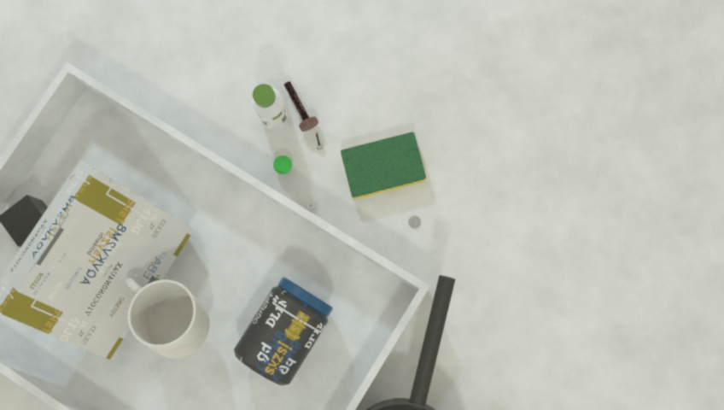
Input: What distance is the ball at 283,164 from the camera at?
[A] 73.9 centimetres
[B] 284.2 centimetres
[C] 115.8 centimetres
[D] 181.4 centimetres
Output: [C] 115.8 centimetres
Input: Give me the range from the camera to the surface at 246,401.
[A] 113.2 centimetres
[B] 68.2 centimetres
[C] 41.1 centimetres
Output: [A] 113.2 centimetres
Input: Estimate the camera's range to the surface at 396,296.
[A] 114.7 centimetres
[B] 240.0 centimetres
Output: [A] 114.7 centimetres
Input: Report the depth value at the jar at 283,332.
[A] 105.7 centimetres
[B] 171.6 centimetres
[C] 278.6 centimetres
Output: [A] 105.7 centimetres
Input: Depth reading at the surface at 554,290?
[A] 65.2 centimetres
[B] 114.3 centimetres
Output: [B] 114.3 centimetres
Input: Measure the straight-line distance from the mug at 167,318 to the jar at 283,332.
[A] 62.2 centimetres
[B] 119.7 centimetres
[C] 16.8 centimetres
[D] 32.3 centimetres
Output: [C] 16.8 centimetres
